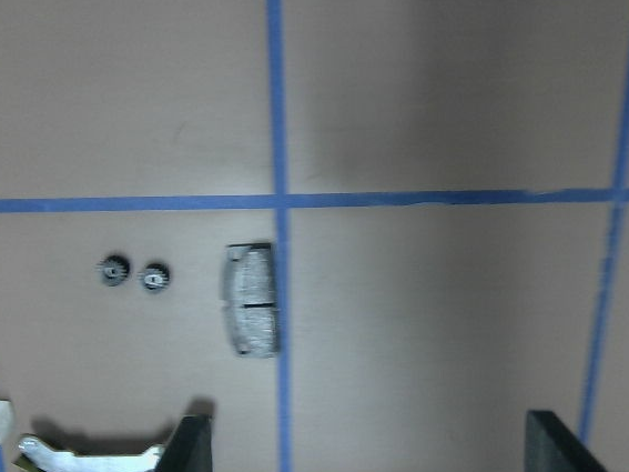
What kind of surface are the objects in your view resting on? They are on a plain grey-beige surface marked with blue lines.
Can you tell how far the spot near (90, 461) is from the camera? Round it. About 42 centimeters
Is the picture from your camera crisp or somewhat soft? Somewhat soft and blurry.
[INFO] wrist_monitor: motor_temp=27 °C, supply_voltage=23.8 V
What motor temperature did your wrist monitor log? My wrist monitor logged a motor temperature of 27 °C.
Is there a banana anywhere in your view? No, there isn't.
